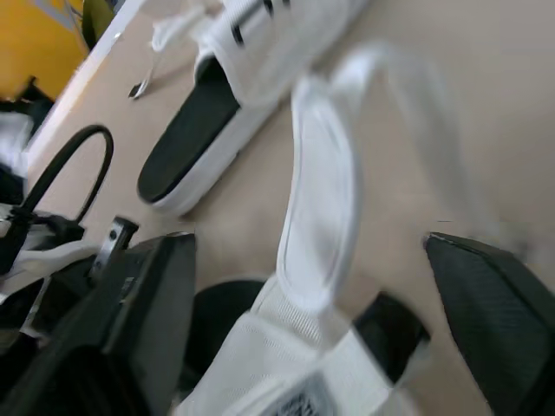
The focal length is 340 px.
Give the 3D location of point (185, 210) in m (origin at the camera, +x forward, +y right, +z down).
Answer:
(0.257, -0.070, 0.000)

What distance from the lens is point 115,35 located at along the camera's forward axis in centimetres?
59.2

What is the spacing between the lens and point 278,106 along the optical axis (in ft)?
0.836

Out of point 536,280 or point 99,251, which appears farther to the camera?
point 99,251

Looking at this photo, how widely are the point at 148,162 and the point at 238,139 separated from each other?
3.38 inches

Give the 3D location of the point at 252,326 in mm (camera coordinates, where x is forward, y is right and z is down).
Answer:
(146, -11, 50)

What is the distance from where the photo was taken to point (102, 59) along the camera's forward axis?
1.910ft

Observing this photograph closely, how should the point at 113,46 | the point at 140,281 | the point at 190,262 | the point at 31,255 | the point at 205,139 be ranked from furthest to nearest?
the point at 113,46
the point at 205,139
the point at 31,255
the point at 190,262
the point at 140,281

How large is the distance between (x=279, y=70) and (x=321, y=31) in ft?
0.136

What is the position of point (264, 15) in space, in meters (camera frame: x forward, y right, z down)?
(0.206, -0.009, -0.120)

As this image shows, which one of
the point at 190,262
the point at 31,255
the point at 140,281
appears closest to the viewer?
the point at 140,281

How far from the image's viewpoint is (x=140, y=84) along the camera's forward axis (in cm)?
41.9

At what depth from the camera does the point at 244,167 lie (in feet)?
0.837

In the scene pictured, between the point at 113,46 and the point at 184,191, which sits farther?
the point at 113,46

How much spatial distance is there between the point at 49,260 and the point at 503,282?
0.690ft

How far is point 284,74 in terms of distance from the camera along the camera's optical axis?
0.240 meters

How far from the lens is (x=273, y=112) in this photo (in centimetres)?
25.6

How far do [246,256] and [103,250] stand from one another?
85 millimetres

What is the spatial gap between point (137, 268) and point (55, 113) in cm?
70.1

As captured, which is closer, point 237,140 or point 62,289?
point 62,289

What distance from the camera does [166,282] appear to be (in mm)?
70

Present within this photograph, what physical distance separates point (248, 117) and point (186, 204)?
0.258ft

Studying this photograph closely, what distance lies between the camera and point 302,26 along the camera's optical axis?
0.745 feet
